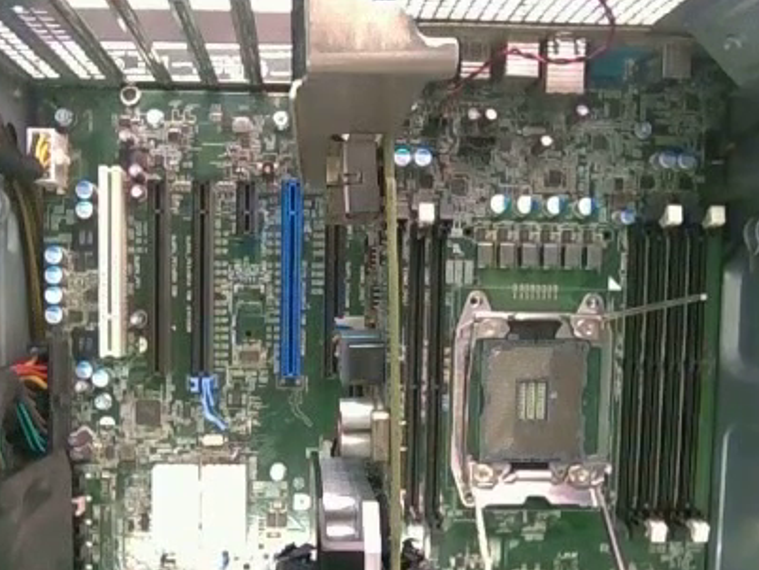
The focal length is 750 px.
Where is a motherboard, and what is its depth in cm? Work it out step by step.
Location: (208, 497)
Endpoints: (74, 356), (712, 356)
Span in the image = 712 - 74 = 638 px
Real span ~ 30.4 cm
Depth = focal length * real span / span in the image = 750 * 30.4 / 638 = 35.7 cm
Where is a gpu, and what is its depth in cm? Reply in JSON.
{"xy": [352, 544], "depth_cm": 13.6}
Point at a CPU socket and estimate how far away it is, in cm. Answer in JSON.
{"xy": [537, 391], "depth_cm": 35.5}
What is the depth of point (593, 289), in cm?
35.4
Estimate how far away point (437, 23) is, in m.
0.310
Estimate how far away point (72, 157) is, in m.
0.342
